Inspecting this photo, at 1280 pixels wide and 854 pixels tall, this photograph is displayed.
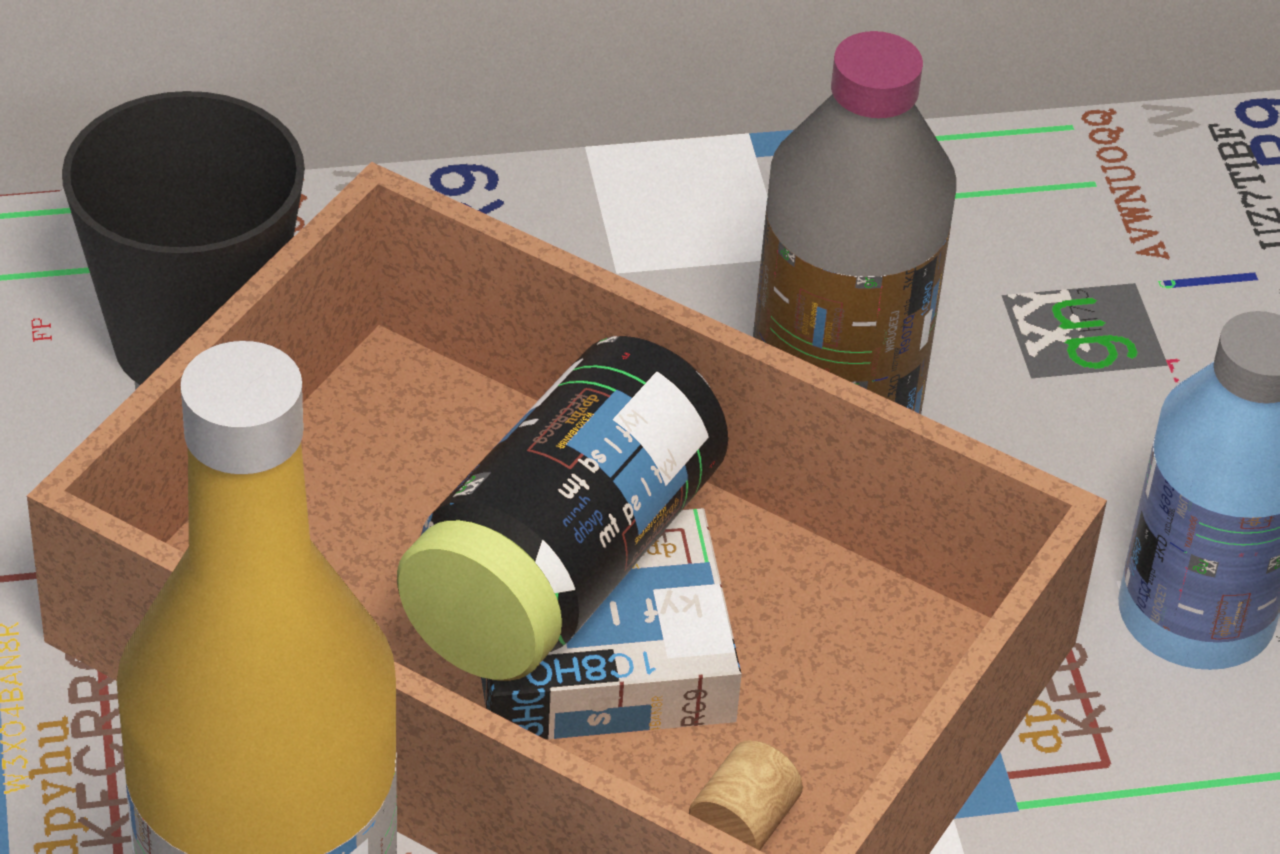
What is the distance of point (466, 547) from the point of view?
42.91 inches

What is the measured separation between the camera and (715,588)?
1163mm

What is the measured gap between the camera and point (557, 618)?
3.614 ft

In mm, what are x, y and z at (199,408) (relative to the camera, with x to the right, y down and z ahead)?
(-109, -5, 837)

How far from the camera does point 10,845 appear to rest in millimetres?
1111

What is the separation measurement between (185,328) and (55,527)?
12.5 cm

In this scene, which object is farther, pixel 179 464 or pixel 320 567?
pixel 179 464

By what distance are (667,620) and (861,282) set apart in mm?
135

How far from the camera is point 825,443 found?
1186mm

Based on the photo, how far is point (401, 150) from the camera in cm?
151.2

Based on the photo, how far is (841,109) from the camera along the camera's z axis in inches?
45.17

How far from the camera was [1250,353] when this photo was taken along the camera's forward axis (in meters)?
1.108

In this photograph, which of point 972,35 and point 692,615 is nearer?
point 692,615

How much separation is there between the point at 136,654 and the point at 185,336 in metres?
0.327

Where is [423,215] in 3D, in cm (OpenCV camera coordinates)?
(-7.9, -7.7, 122.8)

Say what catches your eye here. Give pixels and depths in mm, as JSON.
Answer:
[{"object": "jar", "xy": [562, 508], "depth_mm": 1107}]

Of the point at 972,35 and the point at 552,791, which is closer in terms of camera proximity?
the point at 552,791

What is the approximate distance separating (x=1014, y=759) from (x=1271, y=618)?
10.7 cm
